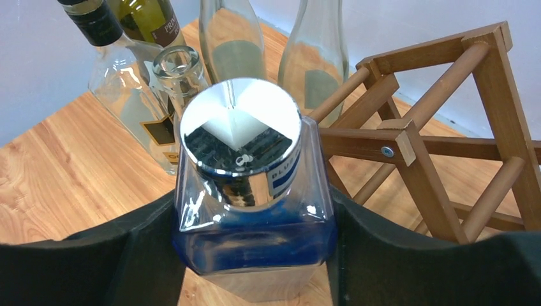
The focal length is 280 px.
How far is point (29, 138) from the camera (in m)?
0.47
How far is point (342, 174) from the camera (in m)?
0.40
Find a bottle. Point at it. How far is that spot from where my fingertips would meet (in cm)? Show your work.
Where the fingertips would meet: at (257, 187), depth ≈ 14.9 cm
Bottle: at (254, 229), depth ≈ 9.5 cm
Ahead = object depth − fingertip depth = 9.5 − 14.9 = -5.4 cm
Right of the fingertips ≈ 0.1 cm
Down from the fingertips ≈ 0.7 cm
Straight-line distance = √(ahead² + right² + down²) = √((-5.4)² + 0.1² + 0.7²) = 5.4 cm
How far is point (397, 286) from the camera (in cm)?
5.9
